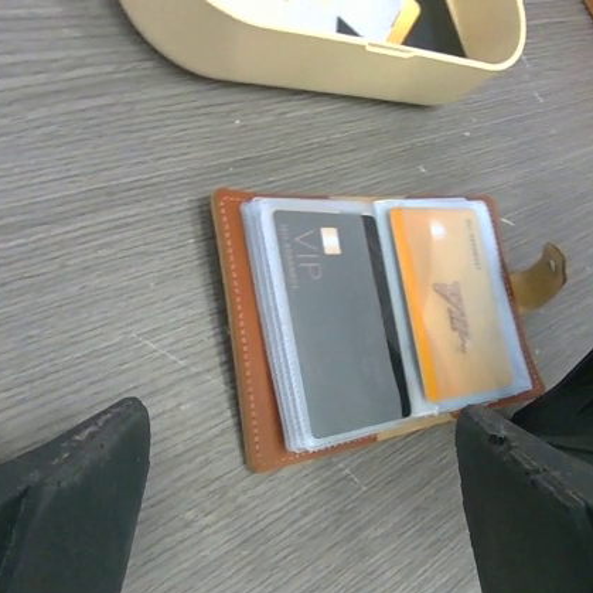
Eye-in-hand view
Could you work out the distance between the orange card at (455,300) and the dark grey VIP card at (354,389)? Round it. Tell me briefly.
Close to 0.07m.
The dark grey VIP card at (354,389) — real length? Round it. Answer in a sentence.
It comes to about 0.08m.
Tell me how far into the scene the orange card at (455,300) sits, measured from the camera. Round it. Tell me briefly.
About 0.27m from the camera.
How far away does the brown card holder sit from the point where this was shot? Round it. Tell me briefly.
Approximately 0.22m.
